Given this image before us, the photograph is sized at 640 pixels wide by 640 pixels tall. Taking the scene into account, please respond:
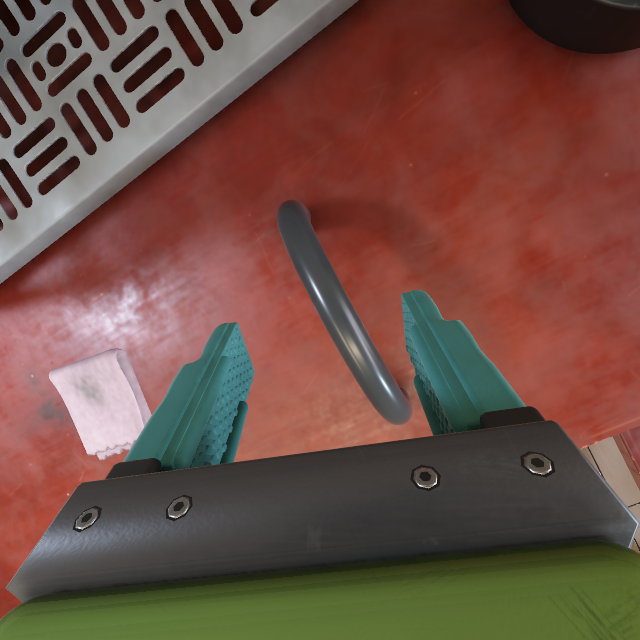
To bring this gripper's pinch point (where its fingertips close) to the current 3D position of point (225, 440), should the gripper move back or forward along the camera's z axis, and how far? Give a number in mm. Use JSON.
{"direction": "back", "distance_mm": 36}

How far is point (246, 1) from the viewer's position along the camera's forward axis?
25.1 centimetres

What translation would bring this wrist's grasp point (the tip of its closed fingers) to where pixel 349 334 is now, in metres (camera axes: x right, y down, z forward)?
(0.017, 0.003, 0.060)

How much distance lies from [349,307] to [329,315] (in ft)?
0.045

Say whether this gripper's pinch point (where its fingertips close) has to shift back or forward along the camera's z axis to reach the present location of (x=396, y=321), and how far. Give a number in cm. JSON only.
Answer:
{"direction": "forward", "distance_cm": 14.9}

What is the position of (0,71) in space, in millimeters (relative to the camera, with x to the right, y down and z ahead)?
(-264, -205, 284)

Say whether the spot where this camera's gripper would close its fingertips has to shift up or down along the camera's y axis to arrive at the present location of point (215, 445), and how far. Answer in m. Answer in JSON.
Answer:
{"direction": "down", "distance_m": 0.033}

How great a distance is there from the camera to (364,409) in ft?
1.041

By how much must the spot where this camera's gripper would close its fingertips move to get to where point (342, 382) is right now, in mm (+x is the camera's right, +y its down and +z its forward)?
(19, 51, 163)

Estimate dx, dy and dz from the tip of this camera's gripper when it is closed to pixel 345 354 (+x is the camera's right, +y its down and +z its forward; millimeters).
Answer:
(15, 16, 66)

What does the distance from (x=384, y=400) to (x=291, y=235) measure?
126 millimetres

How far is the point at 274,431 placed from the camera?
0.332 meters

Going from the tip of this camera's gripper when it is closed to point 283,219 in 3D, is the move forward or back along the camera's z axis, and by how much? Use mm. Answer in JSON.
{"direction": "forward", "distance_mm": 81}

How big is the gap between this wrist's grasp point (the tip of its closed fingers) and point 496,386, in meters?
0.081

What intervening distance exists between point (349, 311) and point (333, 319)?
0.037 ft

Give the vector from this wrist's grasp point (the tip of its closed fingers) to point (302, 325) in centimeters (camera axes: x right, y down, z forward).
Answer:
(-1.8, -0.1, 16.0)

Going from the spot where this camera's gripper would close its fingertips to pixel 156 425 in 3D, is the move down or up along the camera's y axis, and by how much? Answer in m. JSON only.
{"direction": "down", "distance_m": 0.023}

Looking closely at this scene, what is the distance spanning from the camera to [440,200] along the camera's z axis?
0.283 m

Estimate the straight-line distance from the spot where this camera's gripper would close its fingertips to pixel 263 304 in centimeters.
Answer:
17.2

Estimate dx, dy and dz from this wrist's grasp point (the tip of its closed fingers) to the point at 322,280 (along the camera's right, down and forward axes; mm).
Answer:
(0, -31, 61)
